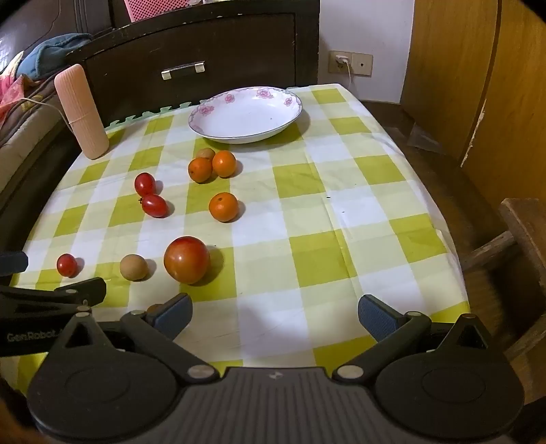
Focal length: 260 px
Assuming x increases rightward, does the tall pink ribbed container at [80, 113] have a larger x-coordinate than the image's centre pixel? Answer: no
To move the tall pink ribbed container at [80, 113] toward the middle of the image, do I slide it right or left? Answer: right
